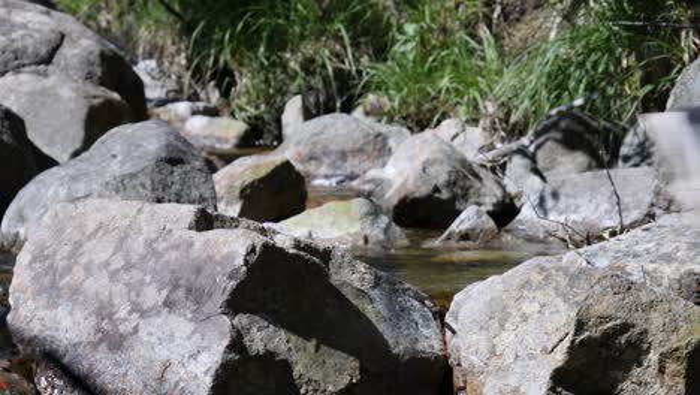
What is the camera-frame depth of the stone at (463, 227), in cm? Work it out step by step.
Opposite edges: (441, 234), (498, 233)
Physical size across the line of sight ≈ 29.7 cm
Size in the image = √((498 − 441)² + (234 − 233)²) = 57 px
Focal length ≈ 2190 px
Distance from the camera = focal length × physical size / size in the image = 2190 × 29.7 / 57 = 1141.1 cm
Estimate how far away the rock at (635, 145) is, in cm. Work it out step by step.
Opposite edges: (635, 117), (635, 166)
Physical size across the line of sight ≈ 29.2 cm
Size in the image = 166 − 117 = 49 px
Distance from the camera = focal length × physical size / size in the image = 2190 × 29.2 / 49 = 1305.1 cm
